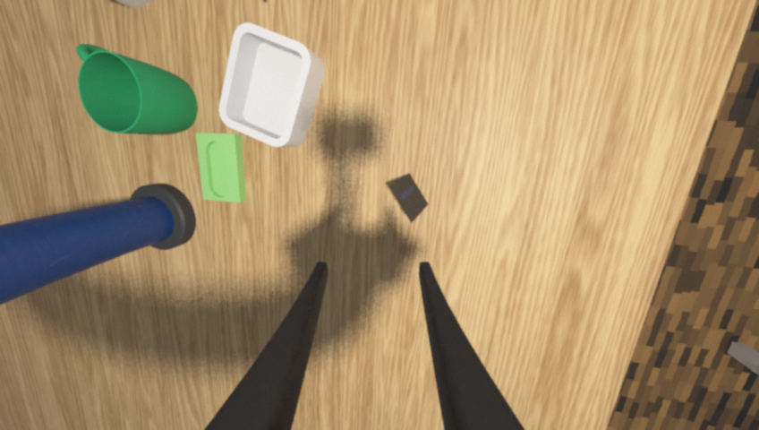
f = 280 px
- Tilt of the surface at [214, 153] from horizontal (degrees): 2
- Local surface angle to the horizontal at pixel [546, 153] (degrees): 0
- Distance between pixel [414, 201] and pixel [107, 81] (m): 0.36
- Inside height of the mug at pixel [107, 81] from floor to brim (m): 0.07
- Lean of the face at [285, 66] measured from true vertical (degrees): 90
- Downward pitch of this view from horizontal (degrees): 72
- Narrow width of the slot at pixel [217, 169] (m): 0.03
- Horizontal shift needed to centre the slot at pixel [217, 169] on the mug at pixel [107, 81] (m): 0.10
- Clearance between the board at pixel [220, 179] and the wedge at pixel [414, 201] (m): 0.19
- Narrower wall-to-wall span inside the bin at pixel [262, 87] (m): 0.07
